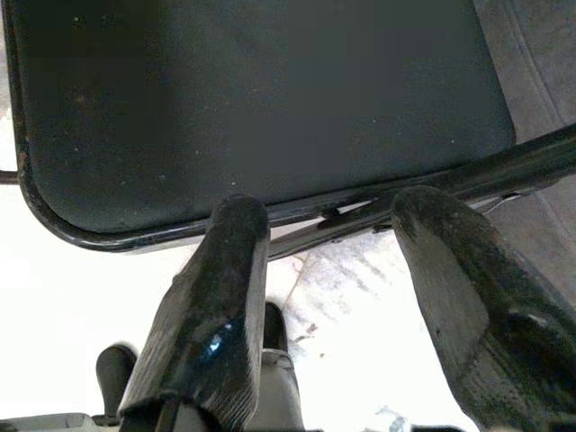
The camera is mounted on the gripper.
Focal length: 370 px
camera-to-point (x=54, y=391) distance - 61.4 cm
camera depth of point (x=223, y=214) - 8.2 cm
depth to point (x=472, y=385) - 6.6 cm
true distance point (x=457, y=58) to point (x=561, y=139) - 19.0 cm
